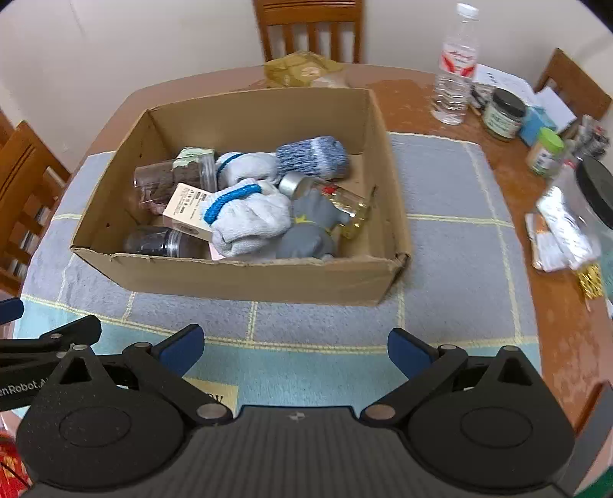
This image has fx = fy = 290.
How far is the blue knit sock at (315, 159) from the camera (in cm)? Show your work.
Actual size ≈ 8.1 cm
Endpoints: (276, 164), (348, 155)
Size in pixels = √((348 - 276)² + (164 - 155)²) = 73 px
Distance from the camera = focal length · actual size / size in pixels = 290 · 8.1 / 73 = 32.2 cm
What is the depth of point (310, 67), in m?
0.39
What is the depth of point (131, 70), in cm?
89.2
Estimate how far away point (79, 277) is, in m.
0.30
